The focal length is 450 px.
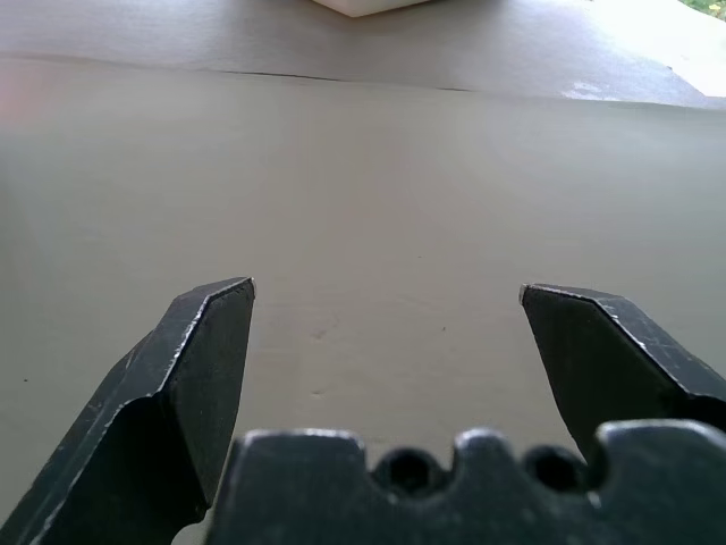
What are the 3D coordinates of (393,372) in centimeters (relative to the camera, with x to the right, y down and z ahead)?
(1.0, 2.8, 12.5)

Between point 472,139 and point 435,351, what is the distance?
12.7 cm

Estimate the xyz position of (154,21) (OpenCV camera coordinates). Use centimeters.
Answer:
(-12.5, -15.5, 27.4)

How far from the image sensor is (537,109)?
0.807ft

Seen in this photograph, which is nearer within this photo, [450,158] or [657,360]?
[657,360]

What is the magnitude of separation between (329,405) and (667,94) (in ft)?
0.968

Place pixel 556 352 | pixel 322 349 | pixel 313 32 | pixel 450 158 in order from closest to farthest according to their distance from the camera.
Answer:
pixel 556 352 < pixel 322 349 < pixel 450 158 < pixel 313 32

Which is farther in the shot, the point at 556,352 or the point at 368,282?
the point at 368,282

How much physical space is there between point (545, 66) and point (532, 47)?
1.17 inches

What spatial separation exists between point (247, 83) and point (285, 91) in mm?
21

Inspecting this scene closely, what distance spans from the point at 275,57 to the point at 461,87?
10.7cm

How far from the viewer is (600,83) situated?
10.93 inches

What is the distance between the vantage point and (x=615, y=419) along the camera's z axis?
0.070 meters

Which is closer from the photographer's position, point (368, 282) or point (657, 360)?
point (657, 360)

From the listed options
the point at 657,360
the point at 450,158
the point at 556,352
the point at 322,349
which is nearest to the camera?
the point at 657,360

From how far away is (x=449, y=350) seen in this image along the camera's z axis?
0.131m

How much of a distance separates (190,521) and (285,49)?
25.8cm

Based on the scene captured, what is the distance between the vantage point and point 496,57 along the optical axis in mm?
288

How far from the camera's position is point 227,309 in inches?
3.25

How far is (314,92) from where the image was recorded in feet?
0.758

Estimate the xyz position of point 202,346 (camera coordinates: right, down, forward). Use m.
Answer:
(-0.024, 0.012, 0.070)

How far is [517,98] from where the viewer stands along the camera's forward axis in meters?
0.253

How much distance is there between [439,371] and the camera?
126 millimetres
